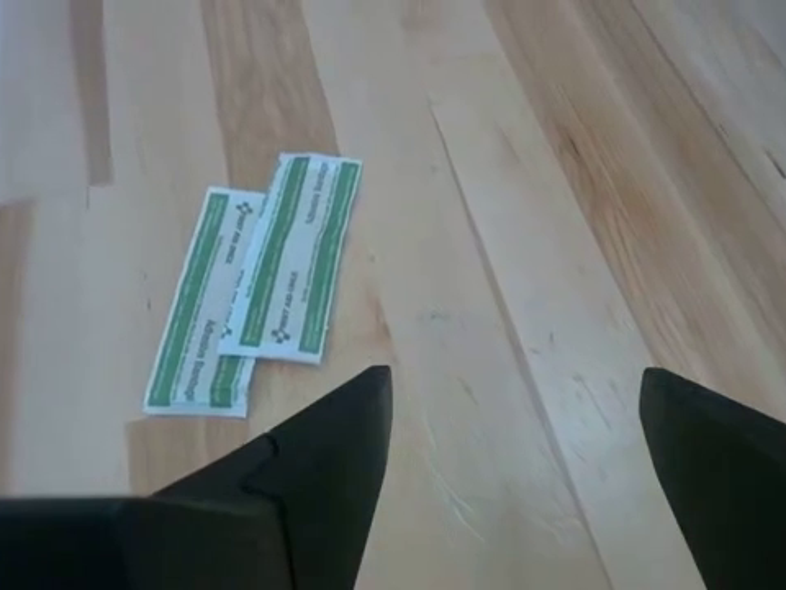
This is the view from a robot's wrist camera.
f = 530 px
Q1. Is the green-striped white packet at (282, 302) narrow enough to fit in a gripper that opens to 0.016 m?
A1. No

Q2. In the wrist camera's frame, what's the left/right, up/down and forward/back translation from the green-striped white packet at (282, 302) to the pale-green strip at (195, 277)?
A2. Left by 0.034 m / up by 0.009 m / forward by 0.003 m

